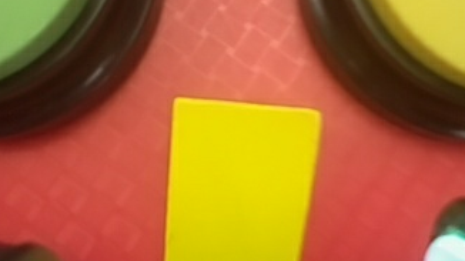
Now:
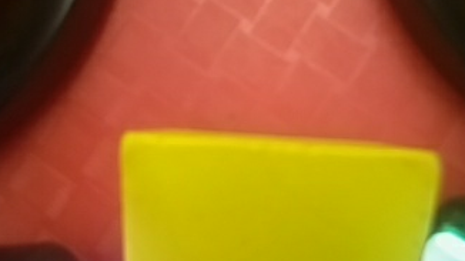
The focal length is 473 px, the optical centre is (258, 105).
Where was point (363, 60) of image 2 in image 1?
[295, 72]
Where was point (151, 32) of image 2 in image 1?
[176, 52]
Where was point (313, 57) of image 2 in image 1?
[267, 70]
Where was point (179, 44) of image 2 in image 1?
[191, 60]
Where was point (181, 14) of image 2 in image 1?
[193, 43]
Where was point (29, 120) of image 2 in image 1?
[101, 101]
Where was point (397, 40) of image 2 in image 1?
[315, 61]
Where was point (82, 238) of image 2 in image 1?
[131, 170]
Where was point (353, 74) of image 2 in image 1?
[290, 80]
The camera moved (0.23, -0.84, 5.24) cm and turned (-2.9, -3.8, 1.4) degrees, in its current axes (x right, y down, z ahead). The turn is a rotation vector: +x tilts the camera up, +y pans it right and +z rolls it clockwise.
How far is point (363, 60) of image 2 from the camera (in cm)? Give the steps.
Match in image 1: (295, 72)
Lens distortion: small
Without the rotation = (295, 72) rotated by (2.9, 3.8, -1.4) degrees = (326, 46)
Parallax in x = 326 - 363 = -37 px
Pixels from centre = 326 - 258 = 68 px
Depth = (focal length · move right - pixels from centre · move ahead) / parallax = (473 · 0.23 - 68 · 5.24) / (-37) = (108.79 - 356.32) / (-37) = -247.53 / (-37) = 6.7 cm
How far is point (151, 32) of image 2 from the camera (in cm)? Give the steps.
Match in image 1: (176, 52)
Lens distortion: small
Without the rotation = (176, 52) rotated by (2.9, 3.8, -1.4) degrees = (206, 30)
Parallax in x = 206 - 151 = 55 px
Pixels from centre = 206 - 258 = -52 px
Depth = (focal length · move right - pixels from centre · move ahead) / parallax = (473 · 0.23 - (-52) · 5.24) / 55 = (108.79 - (-272.48)) / 55 = 381.27 / 55 = 6.9 cm
